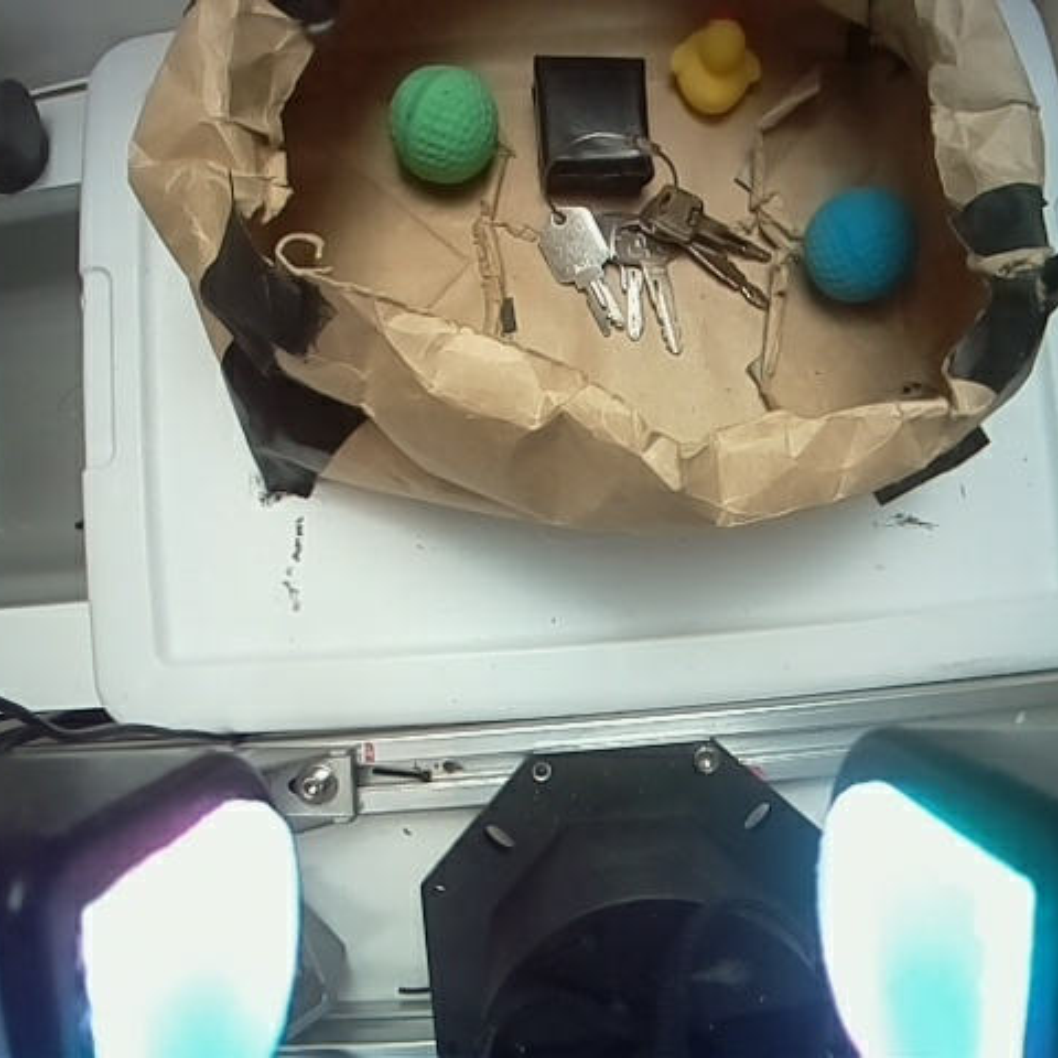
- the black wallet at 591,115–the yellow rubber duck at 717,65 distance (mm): 53
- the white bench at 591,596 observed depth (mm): 280
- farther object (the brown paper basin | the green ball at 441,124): green ball
